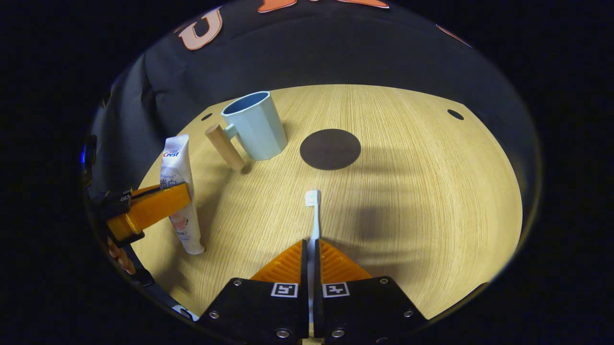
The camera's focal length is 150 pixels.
Input: What's the actual width across the dark round coaster?
Output: 86 mm
Input: How far apart are the dark round coaster located at (331, 145) and the cup located at (250, 114) in real space, point to point?
Output: 119 mm
Input: Is it the cup or the dark round coaster that's closer to the camera?
Output: the cup
Input: Give the depth of the wooden handle relative to the camera.
Output: 140 mm
